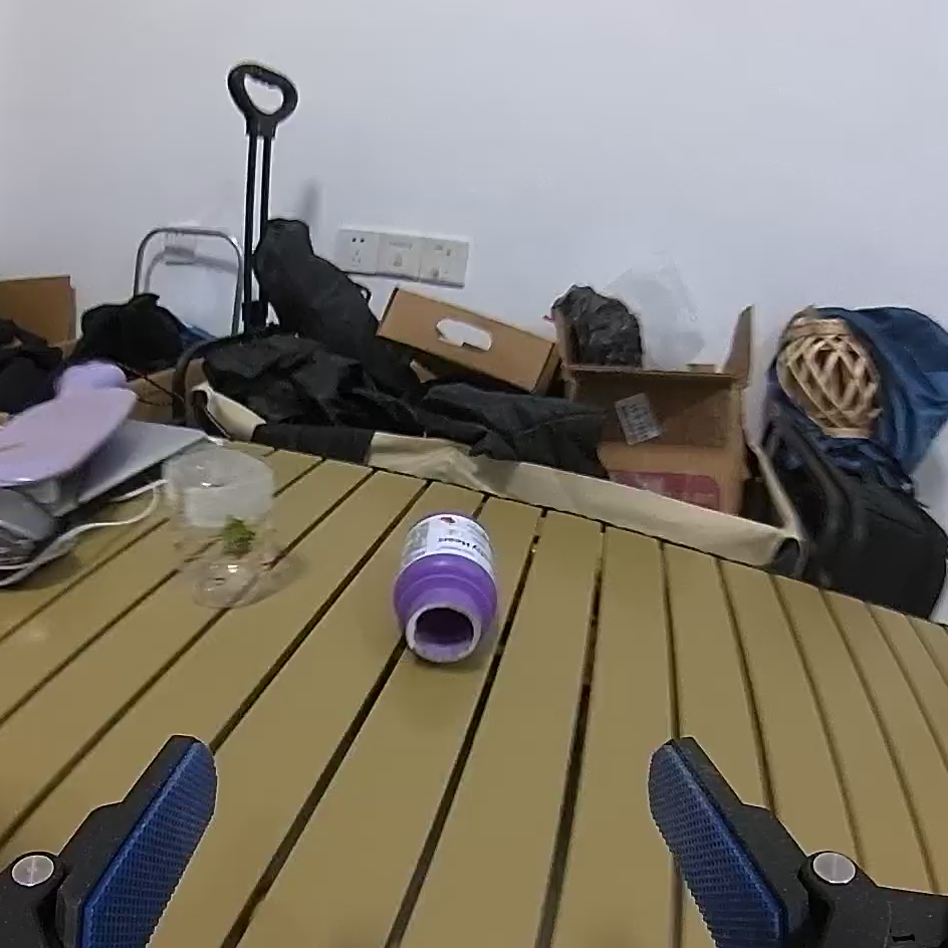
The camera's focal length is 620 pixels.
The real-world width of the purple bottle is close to 6.3 cm.
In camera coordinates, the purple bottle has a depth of 34.5 cm.
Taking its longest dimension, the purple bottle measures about 9.7 cm.
